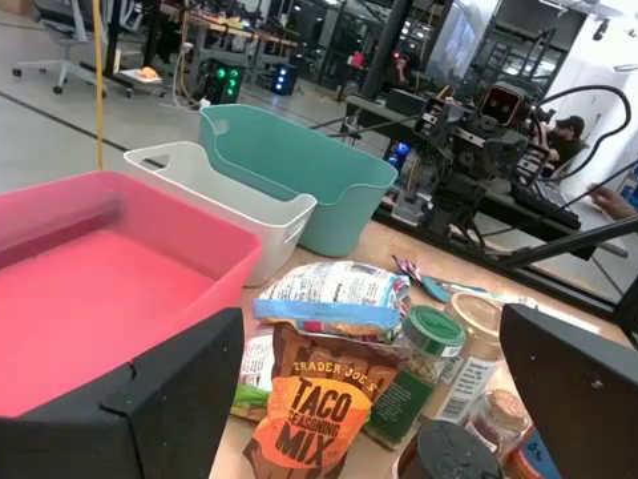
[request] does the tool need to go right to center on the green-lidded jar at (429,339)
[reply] yes
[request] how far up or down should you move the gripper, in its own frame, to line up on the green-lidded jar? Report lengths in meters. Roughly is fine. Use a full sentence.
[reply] To bring the jaws onto the green-lidded jar vertically in the wrist view, the gripper should travel 0.10 m down.
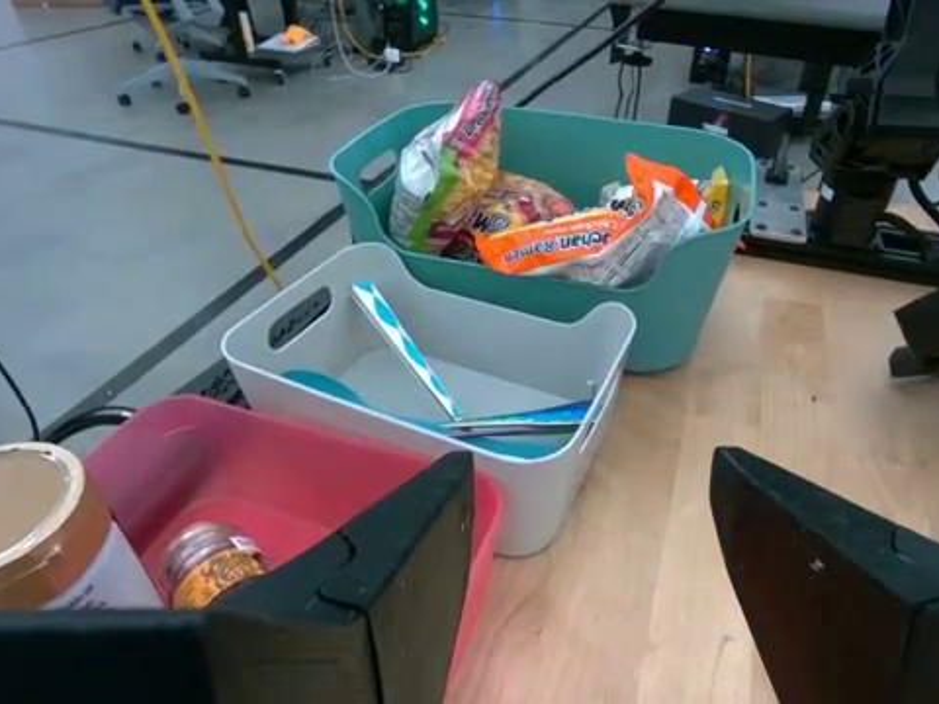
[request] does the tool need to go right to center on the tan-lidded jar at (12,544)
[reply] no
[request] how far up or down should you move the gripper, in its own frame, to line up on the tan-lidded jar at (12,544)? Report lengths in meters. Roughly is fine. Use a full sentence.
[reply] To bring the jaws onto the tan-lidded jar at (12,544) vertically in the wrist view, the gripper should travel 0.06 m down.
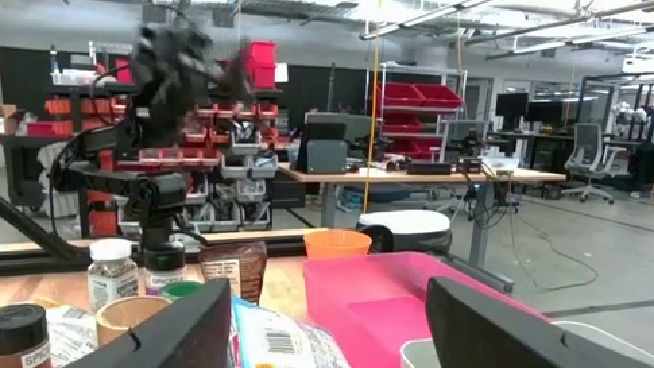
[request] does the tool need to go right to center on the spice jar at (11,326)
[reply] no
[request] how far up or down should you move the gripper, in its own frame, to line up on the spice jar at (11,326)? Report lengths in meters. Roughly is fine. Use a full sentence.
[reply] To bring the jaws onto the spice jar at (11,326) vertically in the wrist view, the gripper should travel 0.13 m down.
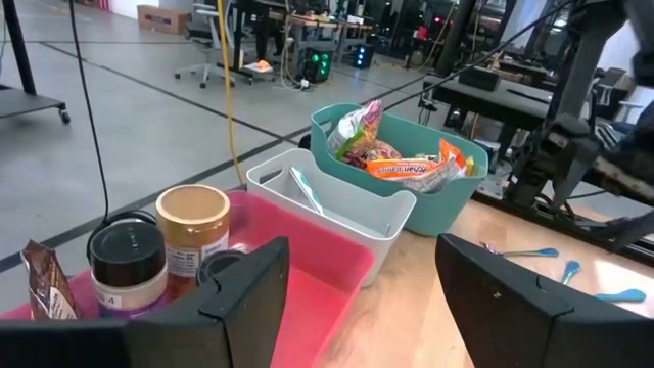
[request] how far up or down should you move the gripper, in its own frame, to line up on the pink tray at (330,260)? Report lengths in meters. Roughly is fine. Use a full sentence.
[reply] To bring the jaws onto the pink tray vertically in the wrist view, the gripper should travel 0.15 m down.
